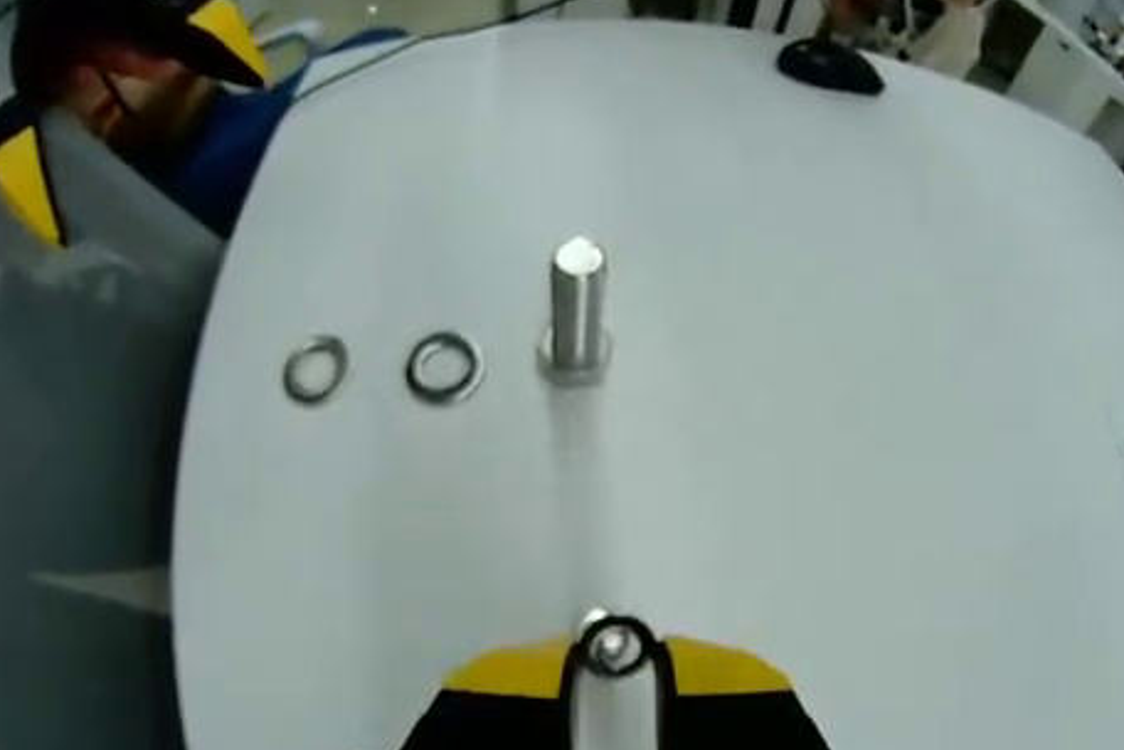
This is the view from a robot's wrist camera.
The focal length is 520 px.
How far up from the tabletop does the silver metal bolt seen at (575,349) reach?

2.6 inches

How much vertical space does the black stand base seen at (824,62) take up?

1.2 inches

